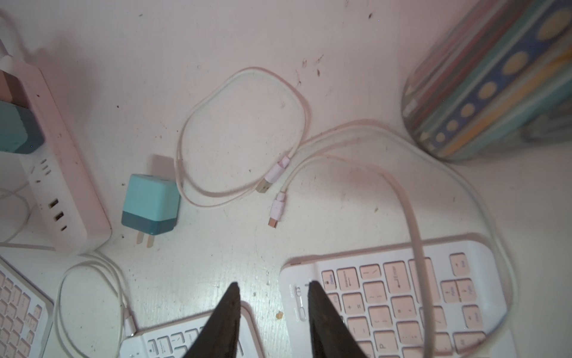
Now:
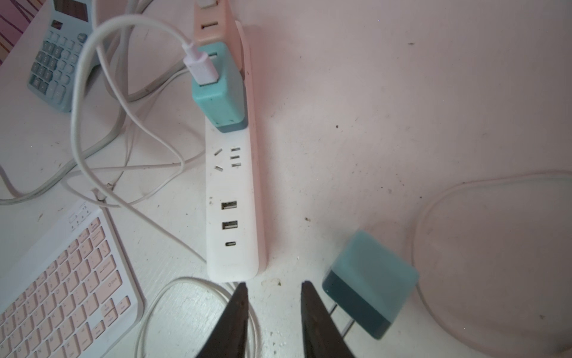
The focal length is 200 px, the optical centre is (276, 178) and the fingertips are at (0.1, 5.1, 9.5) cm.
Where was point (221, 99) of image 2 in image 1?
out of view
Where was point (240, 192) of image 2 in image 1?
[58, 190]
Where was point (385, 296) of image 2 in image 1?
[152, 208]
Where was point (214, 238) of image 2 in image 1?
[53, 230]
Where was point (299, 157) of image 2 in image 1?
[104, 143]
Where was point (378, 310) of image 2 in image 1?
[150, 218]
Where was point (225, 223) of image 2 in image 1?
[55, 216]
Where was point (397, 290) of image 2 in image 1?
[157, 200]
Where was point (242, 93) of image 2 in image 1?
[19, 118]
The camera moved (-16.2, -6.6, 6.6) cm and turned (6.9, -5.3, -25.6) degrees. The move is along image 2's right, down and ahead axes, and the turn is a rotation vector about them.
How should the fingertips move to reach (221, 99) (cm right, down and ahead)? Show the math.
Same point in image 1: out of view, so can't triangulate
Depth by eye ≈ 13.7 cm
Right of the camera ≈ -3.8 cm
Down from the camera ≈ -5.1 cm
From the fingertips = (right, down, depth) − fingertips = (-3.8, -5.1, 13.7) − (0.1, 5.1, 9.5) = (-3.9, -10.2, 4.2) cm
Is that point where the fingertips would close? no
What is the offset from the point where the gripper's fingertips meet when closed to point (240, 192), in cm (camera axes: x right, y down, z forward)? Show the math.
Same point in image 1: (58, 190)
Lens distortion: small
Corrected for the turn = (58, 190) rotated by (-6.9, 5.3, 25.6) degrees = (106, 129)
Disparity in x = 106 − 240 = -134 px
Pixels from centre = 106 − 276 = -170 px
Depth = (focal length × move right − pixels from centre × move ahead) ÷ disparity = (200 × (-16.2) − (-170) × 6.6) ÷ (-134) = (-3240 − (-1122)) ÷ (-134) = -2118 ÷ (-134) = 15.8 cm
Right of the camera = (x − centre x) × depth ÷ focal length = (240 − 276) × 15.8 ÷ 200 = -2.8 cm
Down from the camera = (y − centre y) × depth ÷ focal length = (192 − 178) × 15.8 ÷ 200 = 1.1 cm
From the fingertips = (right, down, depth) − fingertips = (-2.8, 1.1, 15.8) − (0.1, 5.1, 9.5) = (-2.9, -4.0, 6.3) cm
Is that point where the fingertips would close? no
